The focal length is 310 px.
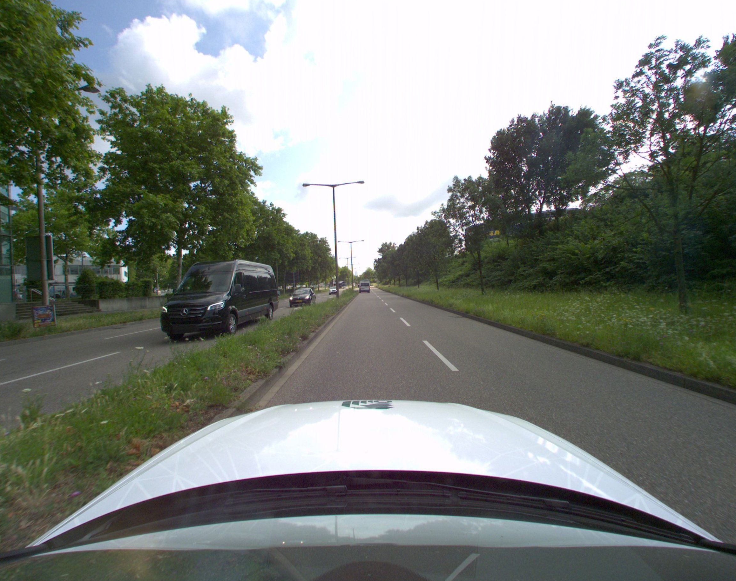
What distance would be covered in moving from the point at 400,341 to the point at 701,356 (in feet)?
18.2

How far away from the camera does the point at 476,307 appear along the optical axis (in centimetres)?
1427

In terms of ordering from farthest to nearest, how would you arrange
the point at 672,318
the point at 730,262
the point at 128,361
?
the point at 730,262, the point at 672,318, the point at 128,361

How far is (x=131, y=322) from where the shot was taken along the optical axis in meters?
16.4

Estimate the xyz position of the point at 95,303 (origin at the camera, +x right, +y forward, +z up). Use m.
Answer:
(-24.28, 27.05, -1.13)

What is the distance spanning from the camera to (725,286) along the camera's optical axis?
9.92 metres

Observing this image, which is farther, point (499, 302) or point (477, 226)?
point (477, 226)

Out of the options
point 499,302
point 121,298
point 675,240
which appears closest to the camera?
point 675,240

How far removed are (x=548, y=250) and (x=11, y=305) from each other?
118 ft

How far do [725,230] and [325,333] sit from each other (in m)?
14.4

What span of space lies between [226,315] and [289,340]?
4481mm

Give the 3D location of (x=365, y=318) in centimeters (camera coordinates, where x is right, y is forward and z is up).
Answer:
(-11, 1417, -127)

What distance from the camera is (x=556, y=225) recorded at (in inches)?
1021

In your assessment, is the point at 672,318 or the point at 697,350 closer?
the point at 697,350

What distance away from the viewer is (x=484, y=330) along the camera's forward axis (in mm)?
10149

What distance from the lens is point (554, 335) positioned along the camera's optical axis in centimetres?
794

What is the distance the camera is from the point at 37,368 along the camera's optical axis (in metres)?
6.63

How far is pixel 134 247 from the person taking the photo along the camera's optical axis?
72.5 feet

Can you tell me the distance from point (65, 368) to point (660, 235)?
18.6 meters

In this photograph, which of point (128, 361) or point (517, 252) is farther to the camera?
point (517, 252)

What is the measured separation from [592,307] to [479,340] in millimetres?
5916

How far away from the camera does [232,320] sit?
35.6ft

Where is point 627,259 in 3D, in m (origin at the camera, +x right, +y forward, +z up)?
(10.95, 13.17, 1.29)
